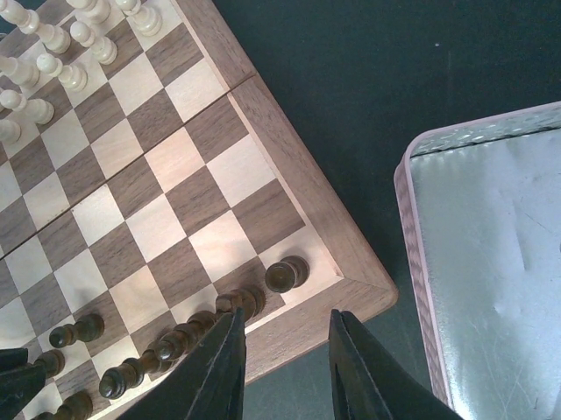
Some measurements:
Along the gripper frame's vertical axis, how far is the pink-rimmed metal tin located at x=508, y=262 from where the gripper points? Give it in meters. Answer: down by 0.028
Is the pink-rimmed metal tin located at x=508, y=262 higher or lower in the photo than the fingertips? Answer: higher
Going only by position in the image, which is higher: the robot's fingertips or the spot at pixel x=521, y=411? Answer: the robot's fingertips
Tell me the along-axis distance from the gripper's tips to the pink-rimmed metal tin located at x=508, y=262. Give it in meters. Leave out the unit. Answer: 0.075
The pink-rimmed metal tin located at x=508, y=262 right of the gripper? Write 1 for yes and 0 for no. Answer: 1
